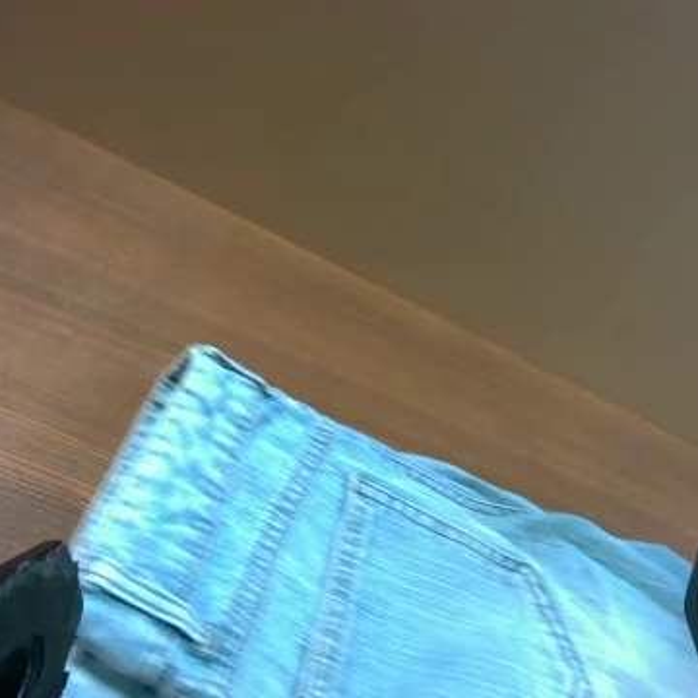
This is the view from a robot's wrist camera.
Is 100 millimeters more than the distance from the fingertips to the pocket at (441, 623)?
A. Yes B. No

B.

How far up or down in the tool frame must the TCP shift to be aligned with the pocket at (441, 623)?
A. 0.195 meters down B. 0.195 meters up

A.

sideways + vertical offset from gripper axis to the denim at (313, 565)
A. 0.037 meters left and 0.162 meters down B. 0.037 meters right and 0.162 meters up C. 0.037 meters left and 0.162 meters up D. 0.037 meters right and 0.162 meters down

A.

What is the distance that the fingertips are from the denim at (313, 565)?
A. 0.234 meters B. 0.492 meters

A.

